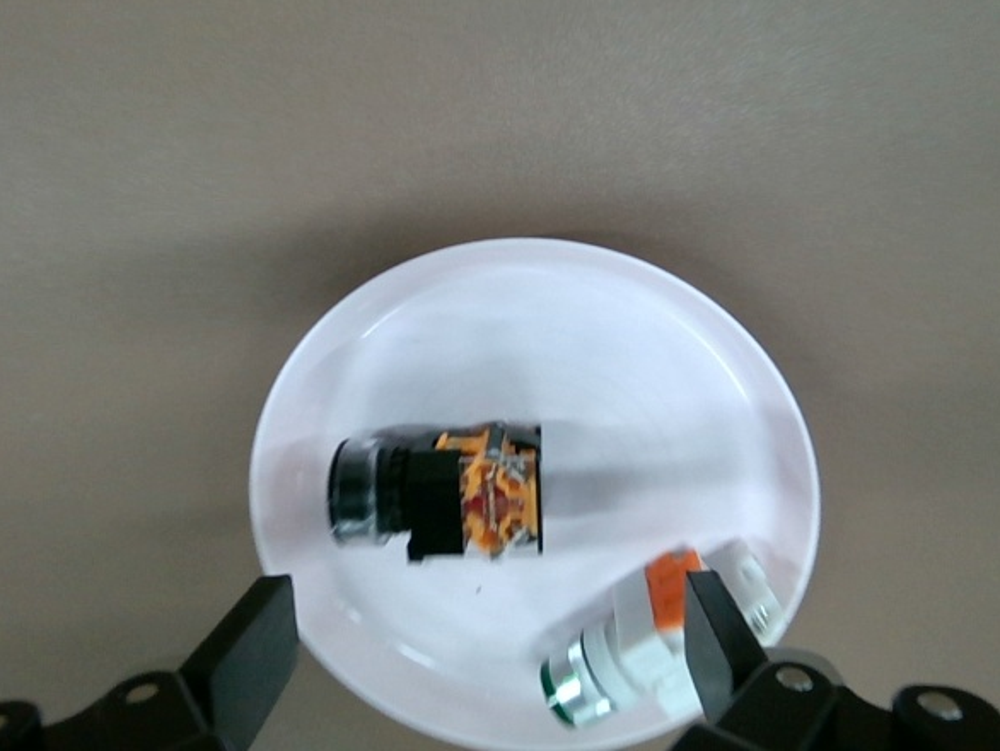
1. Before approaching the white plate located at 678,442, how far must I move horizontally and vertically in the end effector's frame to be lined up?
Right 6.0 centimeters, up 2.0 centimeters.
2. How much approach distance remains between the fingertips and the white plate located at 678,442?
5.8 centimeters.
